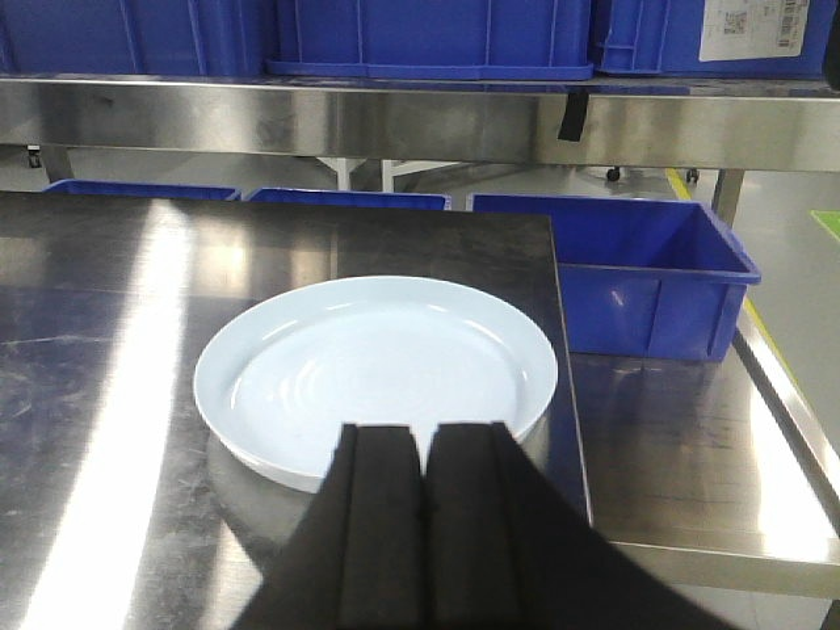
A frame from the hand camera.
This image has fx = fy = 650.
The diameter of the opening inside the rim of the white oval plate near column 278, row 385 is 16.8 cm.
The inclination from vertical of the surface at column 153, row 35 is 2°.
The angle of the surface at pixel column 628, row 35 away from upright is 7°.
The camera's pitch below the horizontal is 30°.
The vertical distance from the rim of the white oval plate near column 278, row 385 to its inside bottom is 1.8 cm.
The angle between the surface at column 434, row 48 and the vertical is 3°.
